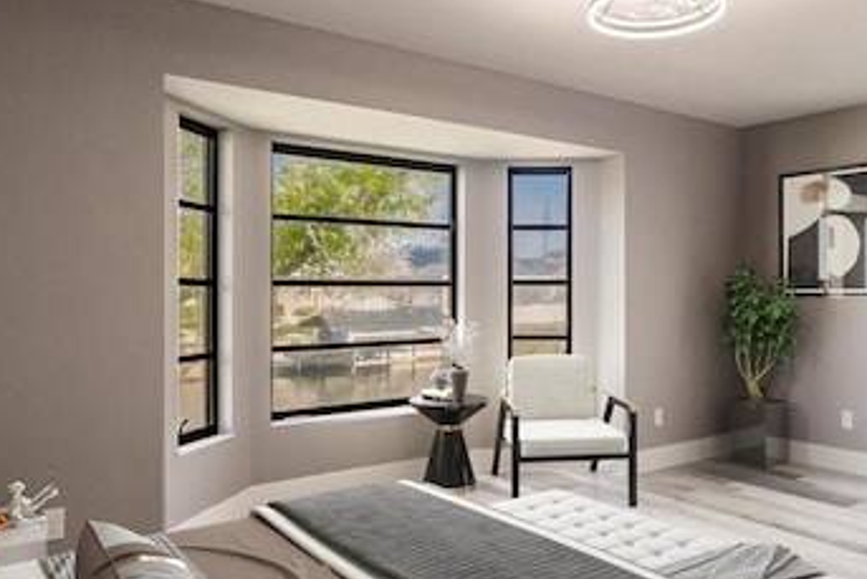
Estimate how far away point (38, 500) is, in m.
2.777
